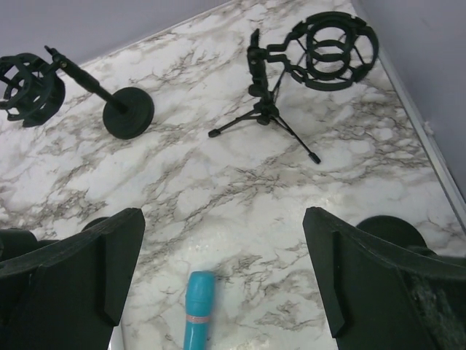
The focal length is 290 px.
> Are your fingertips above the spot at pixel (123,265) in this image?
Yes.
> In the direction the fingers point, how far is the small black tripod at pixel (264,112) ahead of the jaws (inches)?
11.3 in.
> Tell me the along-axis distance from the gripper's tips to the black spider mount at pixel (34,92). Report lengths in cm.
25.2 cm.
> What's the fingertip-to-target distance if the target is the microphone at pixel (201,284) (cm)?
32.3 cm.
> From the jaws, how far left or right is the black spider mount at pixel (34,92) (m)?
0.261 m to the left.
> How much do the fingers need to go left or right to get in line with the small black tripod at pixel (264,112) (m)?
0.055 m to the right.
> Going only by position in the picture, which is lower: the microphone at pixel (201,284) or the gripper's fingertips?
The microphone at pixel (201,284).
